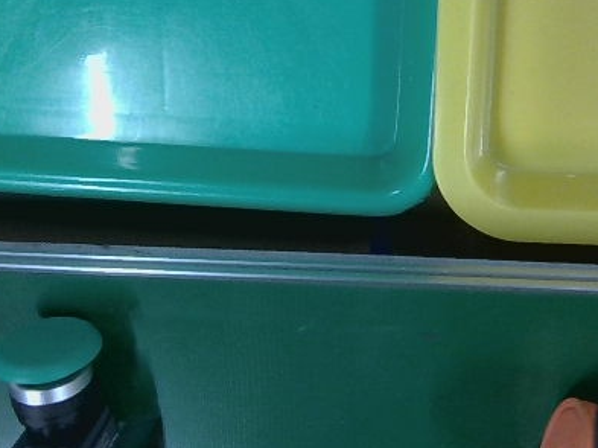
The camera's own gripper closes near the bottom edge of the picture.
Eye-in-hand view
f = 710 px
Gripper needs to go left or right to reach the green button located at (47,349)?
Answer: Left.
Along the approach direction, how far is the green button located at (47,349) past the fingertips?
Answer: Approximately 4in.
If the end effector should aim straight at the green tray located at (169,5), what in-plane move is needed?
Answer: Left 3in, up 4in.
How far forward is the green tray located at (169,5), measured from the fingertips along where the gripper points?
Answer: Approximately 6in.
